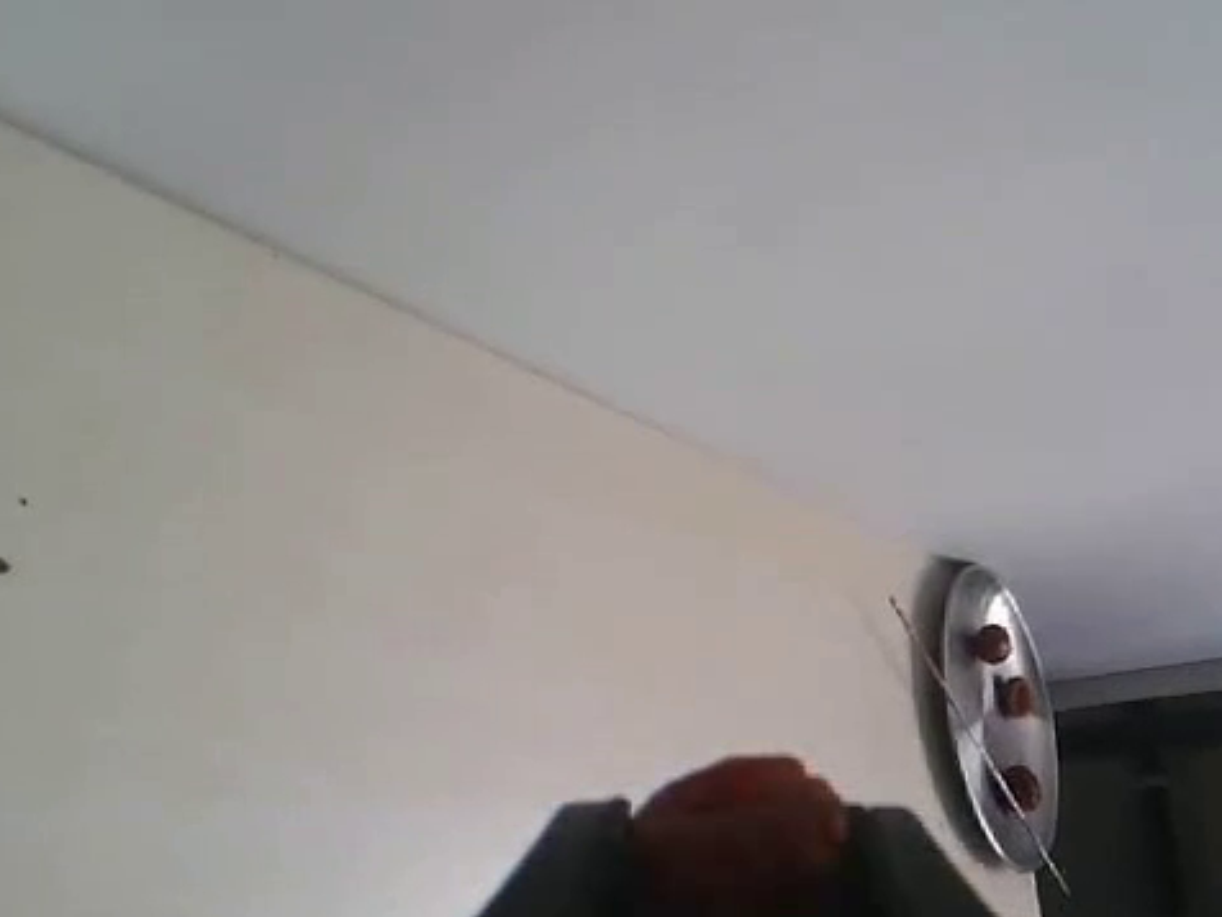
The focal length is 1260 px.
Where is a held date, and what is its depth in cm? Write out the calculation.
Location: (738, 900)
Edge pixels: (634, 903), (842, 906)
Size in pixels = √((842 − 634)² + (906 − 903)²) = 208 px
Real size ≈ 1.7 cm
Depth = focal length × real size / size in pixels = 1260 × 1.7 / 208 = 10.3 cm
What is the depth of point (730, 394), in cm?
54.5
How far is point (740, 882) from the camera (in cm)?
10.4
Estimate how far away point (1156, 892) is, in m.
3.077
